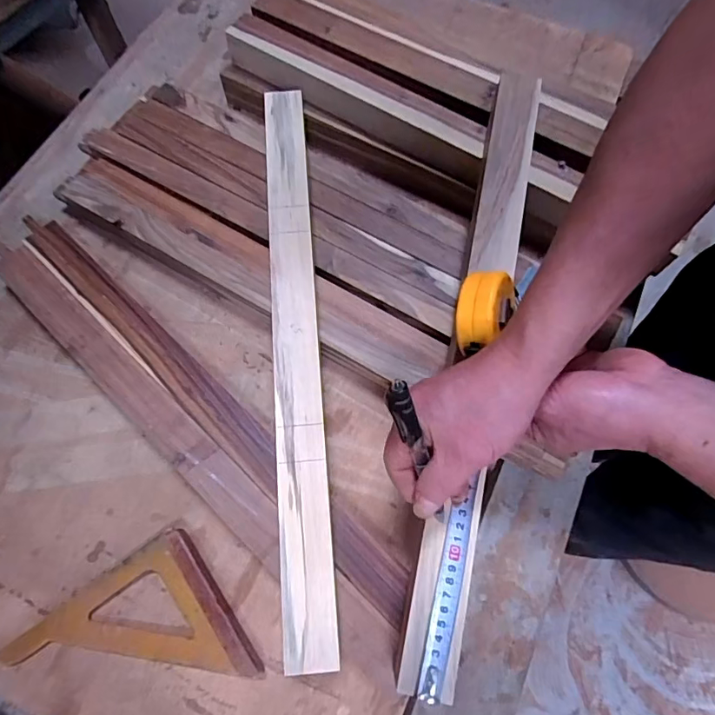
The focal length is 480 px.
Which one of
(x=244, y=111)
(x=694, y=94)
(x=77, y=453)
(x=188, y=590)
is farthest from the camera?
(x=244, y=111)

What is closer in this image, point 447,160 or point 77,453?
point 77,453

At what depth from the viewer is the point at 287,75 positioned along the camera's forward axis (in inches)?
22.04

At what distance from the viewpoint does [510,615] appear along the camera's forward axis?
1.417 ft

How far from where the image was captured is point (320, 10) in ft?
1.891

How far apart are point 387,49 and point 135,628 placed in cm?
63.9

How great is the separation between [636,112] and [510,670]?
431mm

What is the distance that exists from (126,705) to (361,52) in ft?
2.233

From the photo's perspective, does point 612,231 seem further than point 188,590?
No

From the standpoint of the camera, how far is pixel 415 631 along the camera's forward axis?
0.354 meters

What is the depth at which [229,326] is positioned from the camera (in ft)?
1.714

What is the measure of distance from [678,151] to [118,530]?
505 mm

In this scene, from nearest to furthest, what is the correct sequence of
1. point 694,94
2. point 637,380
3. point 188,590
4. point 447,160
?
point 694,94 < point 637,380 < point 188,590 < point 447,160

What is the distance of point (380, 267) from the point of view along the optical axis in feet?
1.656

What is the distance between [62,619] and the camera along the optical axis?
412 millimetres

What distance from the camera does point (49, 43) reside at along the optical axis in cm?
148.9

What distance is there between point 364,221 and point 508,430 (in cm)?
31.2

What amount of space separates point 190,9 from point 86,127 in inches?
9.41

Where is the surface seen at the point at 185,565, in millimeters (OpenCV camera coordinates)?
(-148, 179, 414)

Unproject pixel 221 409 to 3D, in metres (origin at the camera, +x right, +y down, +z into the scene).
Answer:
(-0.128, 0.049, 0.455)

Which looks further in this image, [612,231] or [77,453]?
[77,453]

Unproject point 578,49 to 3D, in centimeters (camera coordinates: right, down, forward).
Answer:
(29.9, -41.8, 66.4)

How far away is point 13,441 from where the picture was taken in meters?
0.471
